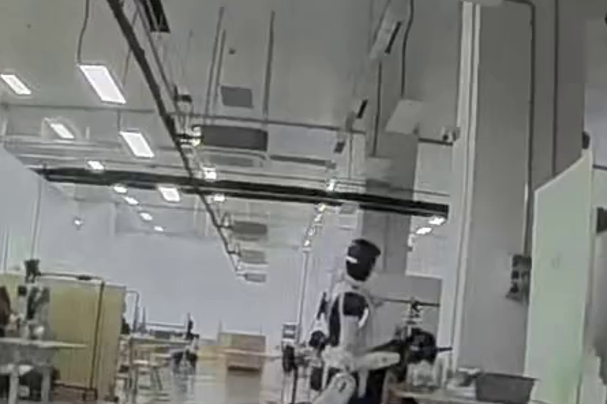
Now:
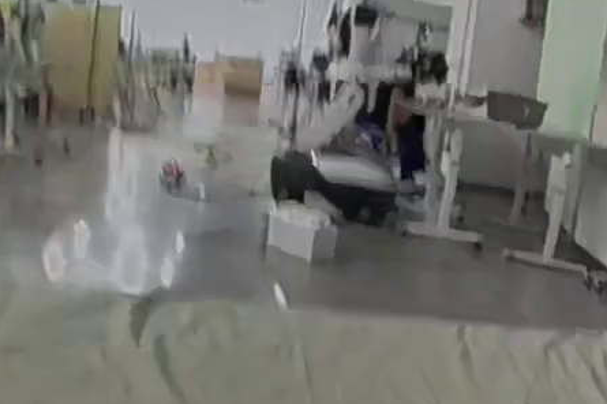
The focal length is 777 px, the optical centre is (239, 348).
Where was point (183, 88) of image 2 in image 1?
[186, 364]
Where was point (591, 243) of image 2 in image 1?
out of view
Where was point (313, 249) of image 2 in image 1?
out of view
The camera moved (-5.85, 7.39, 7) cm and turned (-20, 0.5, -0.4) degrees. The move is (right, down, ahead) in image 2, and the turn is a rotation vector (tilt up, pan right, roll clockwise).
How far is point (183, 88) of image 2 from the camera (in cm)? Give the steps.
Match in image 1: (186, 364)
Lens distortion: too large to triangulate
Depth by eye ~ 732.4 cm
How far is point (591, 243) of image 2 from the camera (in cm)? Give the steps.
Match in image 1: out of view, so can't triangulate
Depth by eye ~ 409.4 cm
